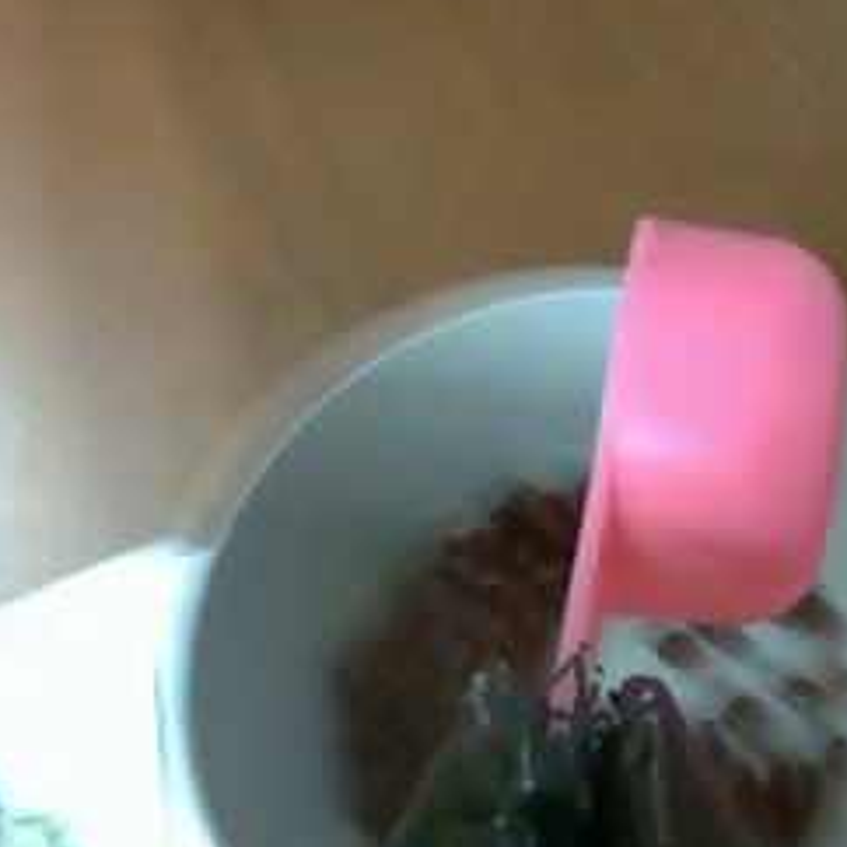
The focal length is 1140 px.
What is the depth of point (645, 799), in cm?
7.0
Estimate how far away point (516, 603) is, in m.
0.207
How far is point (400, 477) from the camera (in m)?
0.212
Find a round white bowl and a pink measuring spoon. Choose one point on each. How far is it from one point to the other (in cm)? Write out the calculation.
Round white bowl: at (449, 407), depth ≈ 21.2 cm
Pink measuring spoon: at (729, 348), depth ≈ 11.5 cm
Offset in the image plane ≈ 4.3 cm
Depth offset = 21.2 - 11.5 = 9.7 cm
Total distance = √(offset in the image plane² + depth offset²) = √(4.3² + 9.7²) = 10.6 cm
